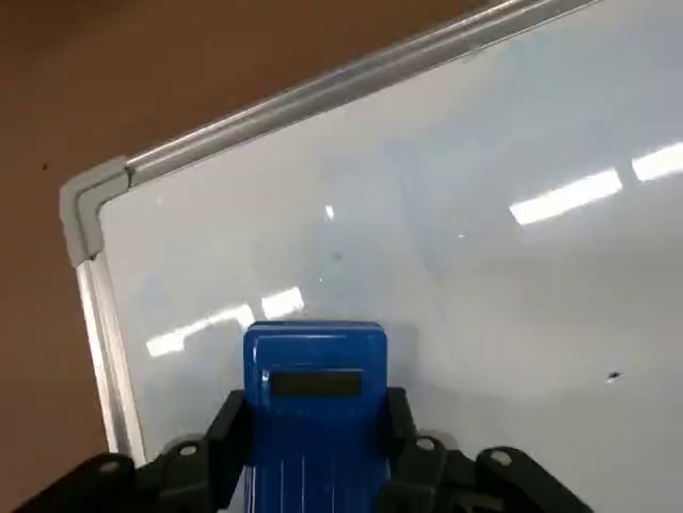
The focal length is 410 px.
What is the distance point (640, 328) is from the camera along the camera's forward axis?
15.6 centimetres

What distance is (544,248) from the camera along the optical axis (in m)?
0.166

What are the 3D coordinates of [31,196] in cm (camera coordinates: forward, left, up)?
(23.7, 18.0, 3.6)

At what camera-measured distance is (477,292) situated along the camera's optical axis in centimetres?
17.0

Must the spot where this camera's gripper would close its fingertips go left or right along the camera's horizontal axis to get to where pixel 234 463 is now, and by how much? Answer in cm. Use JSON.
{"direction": "left", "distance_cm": 2.4}

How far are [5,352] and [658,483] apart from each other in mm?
314

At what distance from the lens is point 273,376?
0.438 feet

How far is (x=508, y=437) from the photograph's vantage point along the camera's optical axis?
163 millimetres

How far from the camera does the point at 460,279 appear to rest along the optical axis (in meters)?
0.172

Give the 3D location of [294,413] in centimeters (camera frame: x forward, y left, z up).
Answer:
(13.4, 1.6, -5.0)

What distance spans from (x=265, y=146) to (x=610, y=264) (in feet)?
0.513

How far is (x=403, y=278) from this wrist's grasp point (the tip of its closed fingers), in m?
0.062

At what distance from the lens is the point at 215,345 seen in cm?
19.3

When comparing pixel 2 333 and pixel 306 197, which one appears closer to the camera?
pixel 306 197

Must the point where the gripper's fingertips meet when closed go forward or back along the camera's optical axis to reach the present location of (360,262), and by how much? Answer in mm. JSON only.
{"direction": "forward", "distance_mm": 26}

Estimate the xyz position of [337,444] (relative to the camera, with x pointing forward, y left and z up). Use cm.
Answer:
(13.4, 0.2, -6.1)

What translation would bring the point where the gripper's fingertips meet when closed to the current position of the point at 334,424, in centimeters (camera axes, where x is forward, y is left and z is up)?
(-2.1, -0.6, 0.0)

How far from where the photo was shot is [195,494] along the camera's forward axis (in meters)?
0.083

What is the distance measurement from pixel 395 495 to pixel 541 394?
4.17 inches

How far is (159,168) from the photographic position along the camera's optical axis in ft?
0.674

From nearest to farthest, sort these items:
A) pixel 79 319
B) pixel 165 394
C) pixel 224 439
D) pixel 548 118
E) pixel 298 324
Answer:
pixel 224 439 → pixel 298 324 → pixel 548 118 → pixel 165 394 → pixel 79 319

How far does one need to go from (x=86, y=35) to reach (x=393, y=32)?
18.2 centimetres

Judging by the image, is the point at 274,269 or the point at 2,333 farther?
the point at 2,333

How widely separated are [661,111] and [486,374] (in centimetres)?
12.4

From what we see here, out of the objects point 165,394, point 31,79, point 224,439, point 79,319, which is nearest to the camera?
point 224,439

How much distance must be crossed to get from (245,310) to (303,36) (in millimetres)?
141

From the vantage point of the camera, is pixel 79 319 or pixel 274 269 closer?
pixel 274 269
